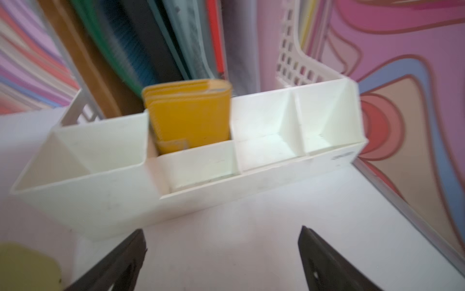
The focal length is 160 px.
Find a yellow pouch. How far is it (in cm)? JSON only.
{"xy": [189, 113], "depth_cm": 14.1}
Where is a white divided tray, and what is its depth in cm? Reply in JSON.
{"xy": [201, 173], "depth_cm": 18.8}
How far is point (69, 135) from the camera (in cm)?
15.0
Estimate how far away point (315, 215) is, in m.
0.180
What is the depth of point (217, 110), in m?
0.145
